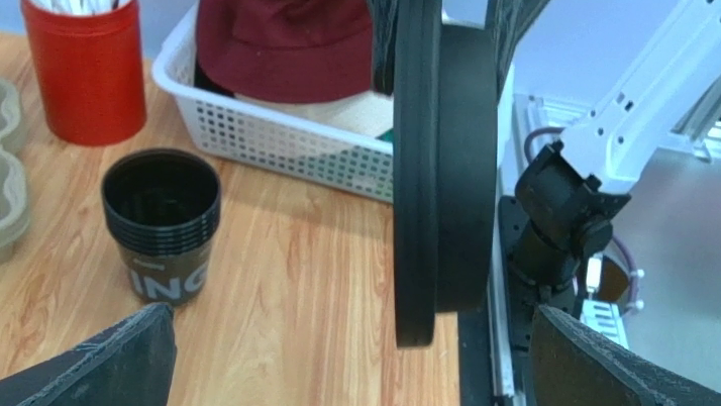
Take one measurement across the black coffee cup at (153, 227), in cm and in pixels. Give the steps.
Physical span ≈ 7.8 cm
Endpoints: (108, 227), (217, 227)
Apparent span = 217 - 108 = 109 px
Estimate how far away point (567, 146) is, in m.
0.554
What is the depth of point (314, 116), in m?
0.619
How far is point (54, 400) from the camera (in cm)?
9.1
